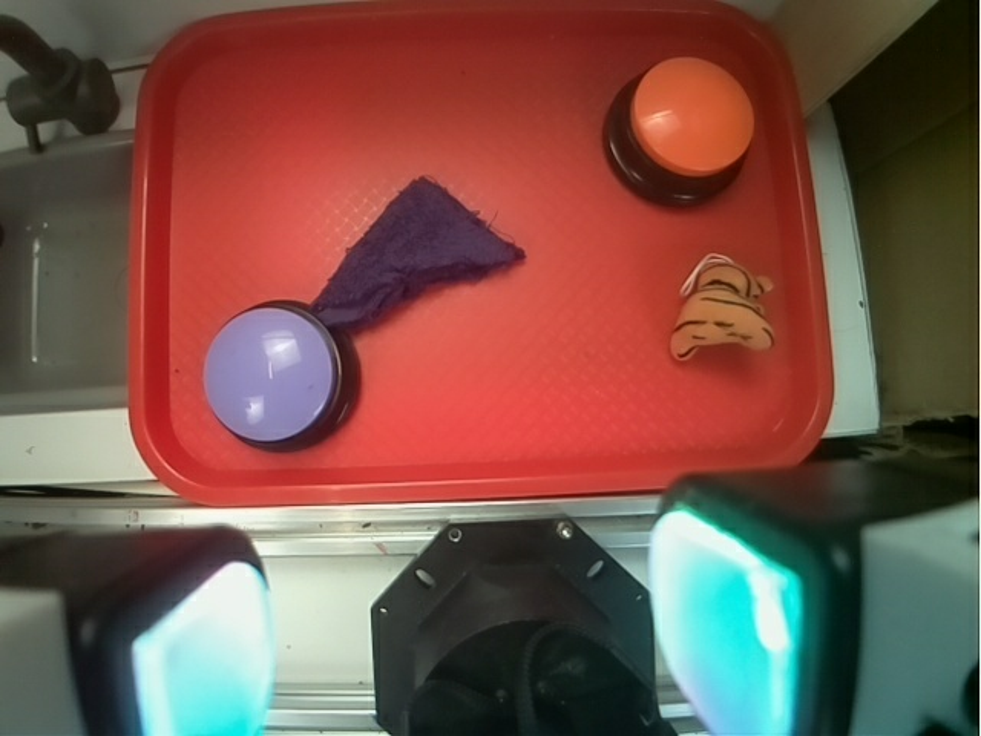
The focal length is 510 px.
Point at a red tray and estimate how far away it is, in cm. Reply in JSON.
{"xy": [581, 416], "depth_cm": 29.8}
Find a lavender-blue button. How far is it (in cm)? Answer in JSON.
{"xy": [276, 373], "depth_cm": 26.8}
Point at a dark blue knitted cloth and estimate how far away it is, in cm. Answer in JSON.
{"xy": [408, 264], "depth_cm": 28.1}
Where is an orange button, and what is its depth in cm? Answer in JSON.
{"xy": [690, 123], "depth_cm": 27.2}
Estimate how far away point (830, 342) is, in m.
0.288
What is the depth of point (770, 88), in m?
0.303
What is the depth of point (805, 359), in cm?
29.3
